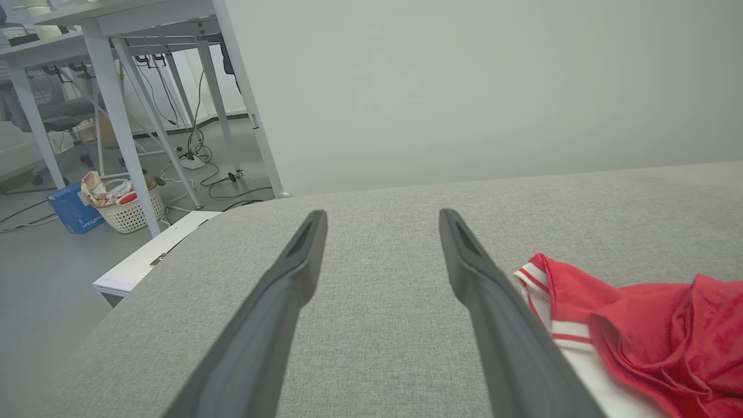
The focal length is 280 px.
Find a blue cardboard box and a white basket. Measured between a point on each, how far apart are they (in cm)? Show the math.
Blue cardboard box: at (81, 218), depth: about 133.3 cm
White basket: at (122, 215), depth: about 125.2 cm
Offset across the image: about 29.9 cm
Depth offset = 133.3 - 125.2 = 8.1 cm
Straight-line distance = sqrt(offset across the image^2 + depth offset^2) = sqrt(29.9^2 + 8.1^2) = 31.0 cm
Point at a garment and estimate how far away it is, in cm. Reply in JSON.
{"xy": [662, 330], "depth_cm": 17.1}
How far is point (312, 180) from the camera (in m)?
0.754
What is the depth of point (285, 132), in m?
0.693
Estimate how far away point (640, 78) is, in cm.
52.6
